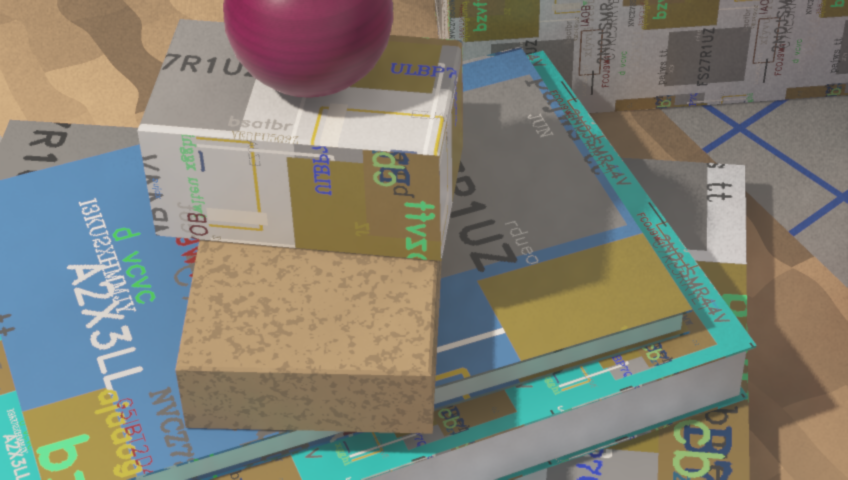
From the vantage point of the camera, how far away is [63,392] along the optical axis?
0.483 metres

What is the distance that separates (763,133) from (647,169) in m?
0.056

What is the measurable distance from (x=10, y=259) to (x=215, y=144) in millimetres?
92

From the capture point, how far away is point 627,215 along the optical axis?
526 mm

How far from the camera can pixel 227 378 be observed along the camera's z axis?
458mm

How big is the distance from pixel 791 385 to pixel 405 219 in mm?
143

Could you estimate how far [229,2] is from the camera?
448mm

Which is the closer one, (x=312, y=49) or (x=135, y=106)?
(x=312, y=49)

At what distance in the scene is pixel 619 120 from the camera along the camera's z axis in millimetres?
626

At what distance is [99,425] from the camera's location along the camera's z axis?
1.558 feet

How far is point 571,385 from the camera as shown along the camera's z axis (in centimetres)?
49.5

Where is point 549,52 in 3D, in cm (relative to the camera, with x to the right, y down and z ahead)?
(4.2, -6.3, 60.7)

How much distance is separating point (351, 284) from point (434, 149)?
0.046 meters

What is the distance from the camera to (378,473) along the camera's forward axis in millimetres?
475

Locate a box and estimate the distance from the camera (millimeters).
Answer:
[305,150], 458 millimeters

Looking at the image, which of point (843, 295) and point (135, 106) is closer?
point (843, 295)

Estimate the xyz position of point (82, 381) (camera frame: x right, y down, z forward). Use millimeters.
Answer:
(-91, 38, 486)

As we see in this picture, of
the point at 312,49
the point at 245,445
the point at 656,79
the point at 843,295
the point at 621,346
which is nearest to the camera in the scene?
the point at 312,49
